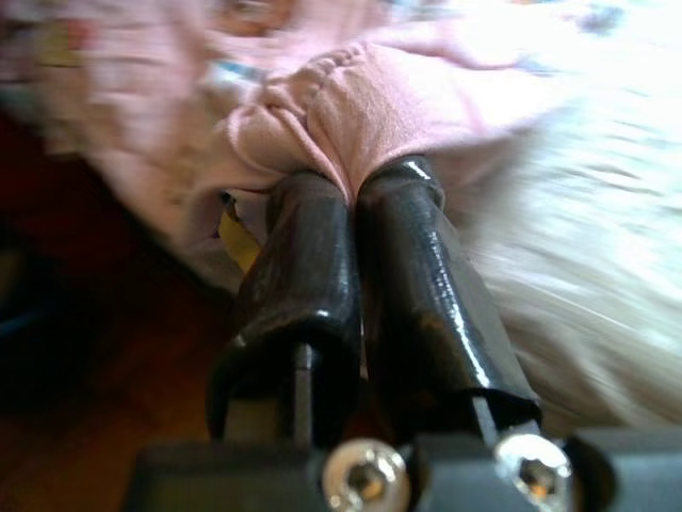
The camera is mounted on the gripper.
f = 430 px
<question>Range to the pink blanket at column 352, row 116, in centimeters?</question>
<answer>9.0</answer>
